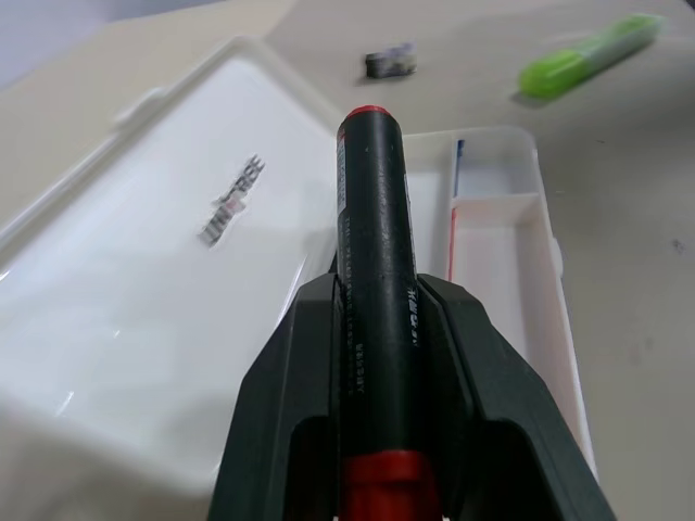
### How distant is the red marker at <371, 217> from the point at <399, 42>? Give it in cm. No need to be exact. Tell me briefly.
Approximately 30 centimetres.

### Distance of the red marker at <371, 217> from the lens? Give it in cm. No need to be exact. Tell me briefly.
10 centimetres.

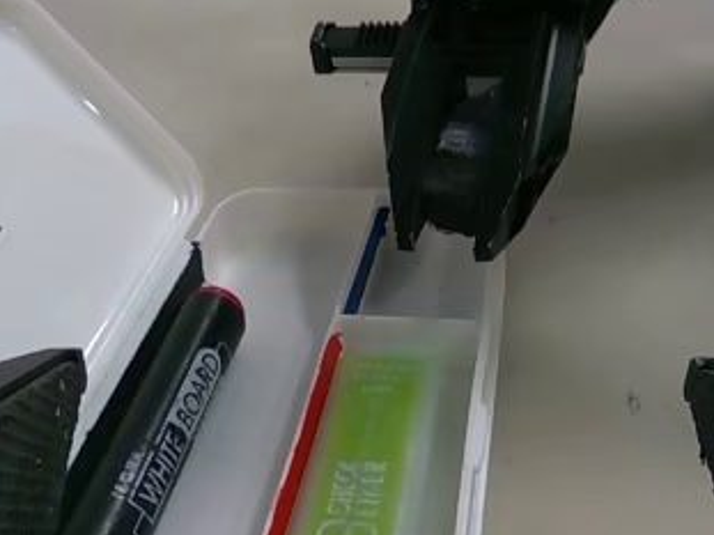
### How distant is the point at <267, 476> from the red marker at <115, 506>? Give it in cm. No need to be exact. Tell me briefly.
Approximately 4 centimetres.

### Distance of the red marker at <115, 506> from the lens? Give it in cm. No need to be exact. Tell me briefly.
19 centimetres.

